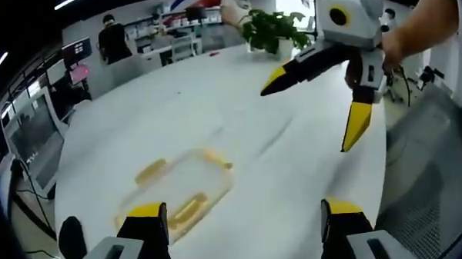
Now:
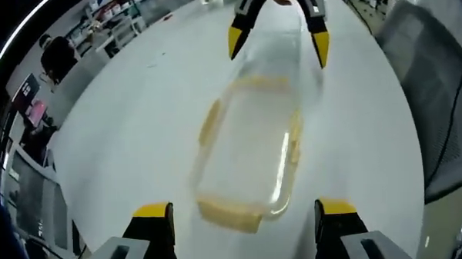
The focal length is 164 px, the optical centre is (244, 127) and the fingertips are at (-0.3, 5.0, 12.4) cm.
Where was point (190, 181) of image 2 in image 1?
[123, 200]
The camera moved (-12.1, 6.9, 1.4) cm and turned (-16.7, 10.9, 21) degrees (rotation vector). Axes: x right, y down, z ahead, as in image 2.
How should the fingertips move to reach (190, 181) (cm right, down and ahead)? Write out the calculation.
Match in image 1: (123, 200)
Lens distortion: too large to triangulate
Depth by eye ≈ 18.1 cm
Right of the camera ≈ -6.4 cm
Down from the camera ≈ 6.5 cm
Offset = (right, down, depth) - fingertips = (-6.4, 6.5, 18.1) - (-0.3, 5.0, 12.4) = (-6.1, 1.5, 5.7) cm
Between the fingers? no
